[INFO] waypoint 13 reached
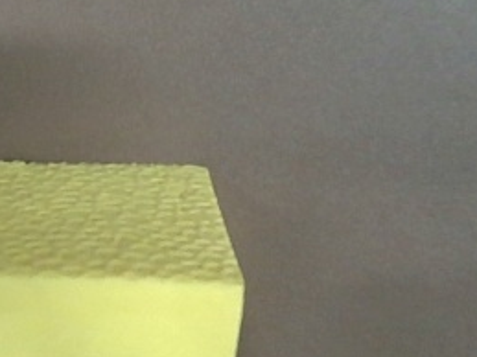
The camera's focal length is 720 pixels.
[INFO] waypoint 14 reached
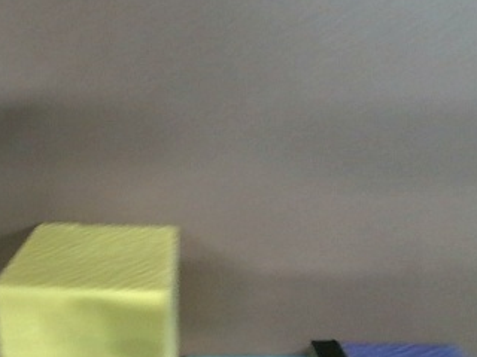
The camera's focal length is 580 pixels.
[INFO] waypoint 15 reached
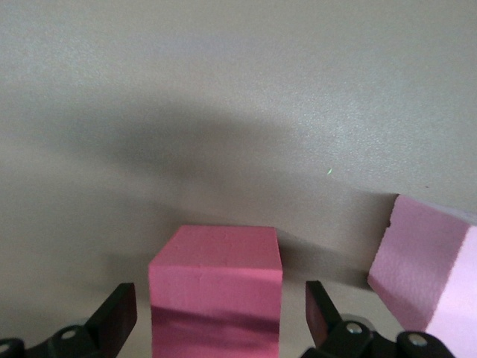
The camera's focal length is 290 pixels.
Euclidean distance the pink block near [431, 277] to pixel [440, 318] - 0.6 inches
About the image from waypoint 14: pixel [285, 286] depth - 10.3 inches
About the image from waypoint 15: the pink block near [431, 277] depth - 4.9 inches
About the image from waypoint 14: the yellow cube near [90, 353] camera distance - 7.9 inches
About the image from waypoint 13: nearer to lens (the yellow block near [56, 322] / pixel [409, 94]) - The yellow block near [56, 322]
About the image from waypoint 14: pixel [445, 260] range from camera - 10.3 inches
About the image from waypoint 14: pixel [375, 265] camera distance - 10.3 inches
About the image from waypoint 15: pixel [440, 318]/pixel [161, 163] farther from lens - Pixel [161, 163]
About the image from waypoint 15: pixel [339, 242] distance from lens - 6.9 inches
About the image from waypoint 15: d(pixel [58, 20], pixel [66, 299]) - 6.9 inches
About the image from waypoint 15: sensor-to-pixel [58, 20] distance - 6.5 inches
